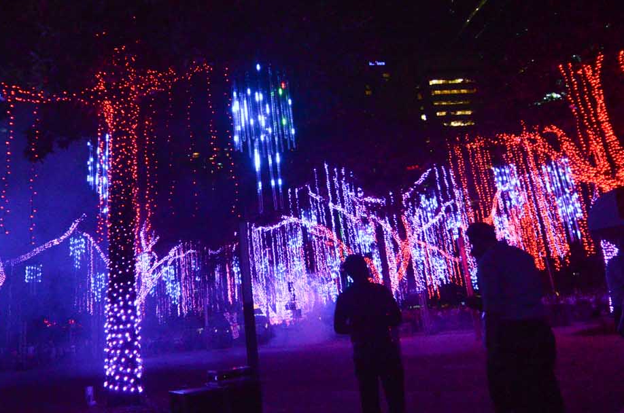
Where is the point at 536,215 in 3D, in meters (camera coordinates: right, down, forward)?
(11.17, 0.41, 25.33)

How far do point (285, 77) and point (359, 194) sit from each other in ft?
49.5

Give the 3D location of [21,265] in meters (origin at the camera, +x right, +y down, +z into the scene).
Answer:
(-20.54, 4.16, 31.96)

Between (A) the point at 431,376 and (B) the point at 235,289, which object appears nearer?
(A) the point at 431,376

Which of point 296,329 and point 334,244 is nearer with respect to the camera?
point 334,244

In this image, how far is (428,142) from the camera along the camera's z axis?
24462 millimetres

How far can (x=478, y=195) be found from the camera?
24.1m

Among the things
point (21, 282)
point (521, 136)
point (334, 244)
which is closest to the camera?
point (521, 136)

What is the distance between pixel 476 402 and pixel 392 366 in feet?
10.8

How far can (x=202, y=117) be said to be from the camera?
11.5m

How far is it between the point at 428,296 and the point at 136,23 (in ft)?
98.3

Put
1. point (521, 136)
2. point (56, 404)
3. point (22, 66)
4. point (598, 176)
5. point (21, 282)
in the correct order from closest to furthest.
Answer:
1. point (22, 66)
2. point (56, 404)
3. point (598, 176)
4. point (521, 136)
5. point (21, 282)

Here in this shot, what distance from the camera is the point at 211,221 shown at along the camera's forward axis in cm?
2181

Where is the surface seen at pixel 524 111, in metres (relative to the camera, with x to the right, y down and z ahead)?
(8.51, -3.91, 20.14)

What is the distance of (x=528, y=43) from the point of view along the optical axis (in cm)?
1577

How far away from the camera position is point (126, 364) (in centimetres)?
837

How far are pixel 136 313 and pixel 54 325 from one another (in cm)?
2892

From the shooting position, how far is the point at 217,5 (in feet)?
26.9

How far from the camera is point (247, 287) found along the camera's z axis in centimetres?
736

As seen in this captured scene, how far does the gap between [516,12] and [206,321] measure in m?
28.1

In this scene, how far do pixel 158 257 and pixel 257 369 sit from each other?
21.9 metres

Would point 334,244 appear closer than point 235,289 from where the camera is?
Yes

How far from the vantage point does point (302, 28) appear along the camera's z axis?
8978 millimetres
